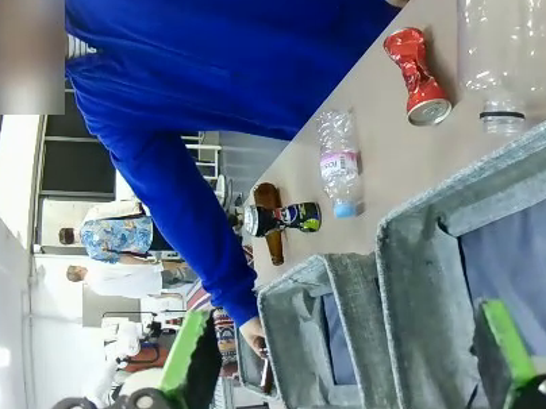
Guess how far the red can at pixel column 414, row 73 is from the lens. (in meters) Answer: I'd say 0.52 meters.
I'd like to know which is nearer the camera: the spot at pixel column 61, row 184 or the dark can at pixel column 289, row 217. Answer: The closer one is the dark can at pixel column 289, row 217.
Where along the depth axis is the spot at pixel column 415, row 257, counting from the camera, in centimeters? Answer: Roughly 52 centimeters.
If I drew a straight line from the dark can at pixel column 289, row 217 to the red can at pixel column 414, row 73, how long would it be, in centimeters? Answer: roughly 41 centimeters
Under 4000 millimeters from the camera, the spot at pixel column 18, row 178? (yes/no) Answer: No.
